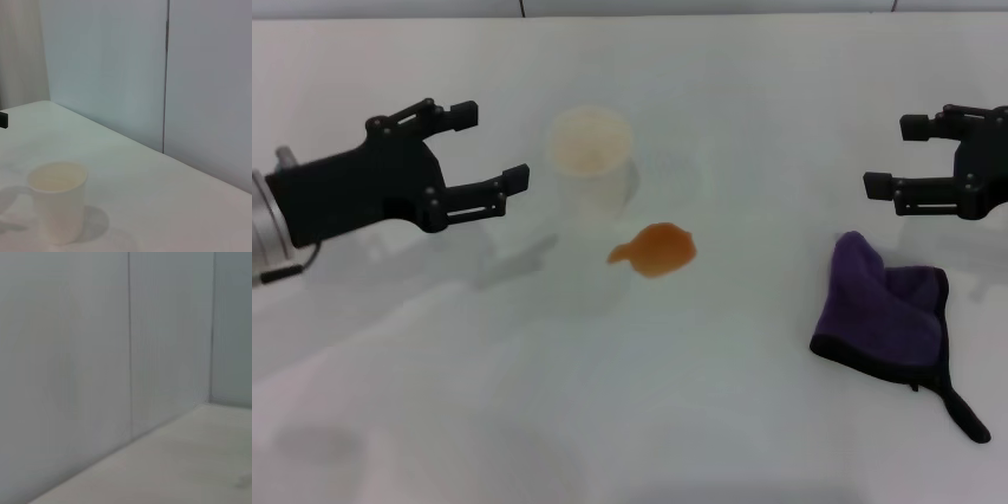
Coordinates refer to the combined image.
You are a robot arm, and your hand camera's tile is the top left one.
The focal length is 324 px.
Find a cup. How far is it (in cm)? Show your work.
Position in the image: (57, 201)
Edge pixels: (57, 162), (57, 243)
Apparent size = 243 - 162 = 81 px
Actual size ≈ 9.9 cm
Distance from the camera = focal length * actual size / apparent size = 324 * 9.9 / 81 = 39.6 cm
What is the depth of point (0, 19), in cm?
120.8
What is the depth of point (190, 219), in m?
0.424
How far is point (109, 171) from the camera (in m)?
0.543
